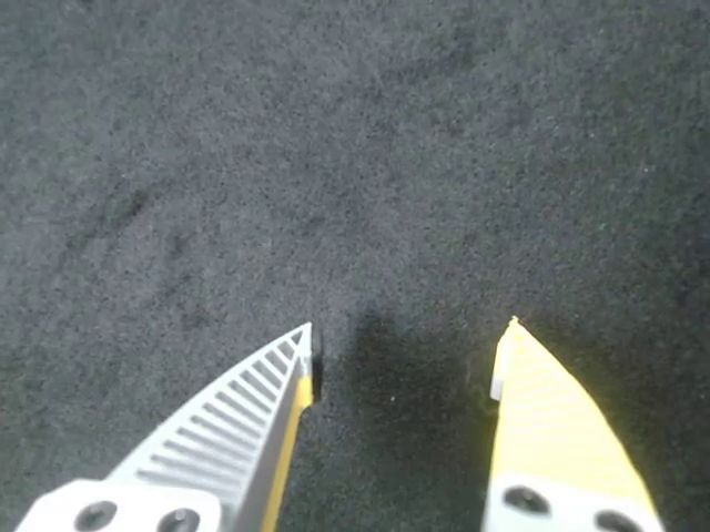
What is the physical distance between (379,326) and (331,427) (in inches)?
1.27

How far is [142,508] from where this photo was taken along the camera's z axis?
7.0 centimetres

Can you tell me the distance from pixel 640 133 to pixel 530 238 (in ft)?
0.13

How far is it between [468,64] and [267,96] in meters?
0.06

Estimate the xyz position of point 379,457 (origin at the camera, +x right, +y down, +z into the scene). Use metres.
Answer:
(0.010, 0.056, 0.143)

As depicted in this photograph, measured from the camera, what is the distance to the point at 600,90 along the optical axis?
13.2 cm

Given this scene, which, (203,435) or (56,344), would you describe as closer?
(203,435)

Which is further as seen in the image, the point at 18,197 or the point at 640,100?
the point at 18,197

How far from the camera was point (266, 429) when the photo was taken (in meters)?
0.09

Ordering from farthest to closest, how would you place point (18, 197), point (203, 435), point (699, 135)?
point (18, 197) → point (699, 135) → point (203, 435)

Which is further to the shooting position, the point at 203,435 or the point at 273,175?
the point at 273,175

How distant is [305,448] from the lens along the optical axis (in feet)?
0.47

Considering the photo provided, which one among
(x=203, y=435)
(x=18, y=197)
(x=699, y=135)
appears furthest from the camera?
(x=18, y=197)

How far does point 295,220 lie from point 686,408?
11.6 cm

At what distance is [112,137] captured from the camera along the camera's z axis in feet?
0.48

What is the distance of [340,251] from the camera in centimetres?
14.2

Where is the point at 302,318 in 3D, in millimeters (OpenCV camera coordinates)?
(-12, 17, 144)

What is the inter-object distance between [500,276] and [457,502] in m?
0.06

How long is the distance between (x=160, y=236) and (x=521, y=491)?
4.55 inches

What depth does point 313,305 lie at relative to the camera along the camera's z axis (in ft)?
0.47

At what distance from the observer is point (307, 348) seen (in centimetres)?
11.6

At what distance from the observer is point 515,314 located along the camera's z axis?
0.14 metres

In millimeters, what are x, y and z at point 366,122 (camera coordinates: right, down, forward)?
(6, -38, 139)
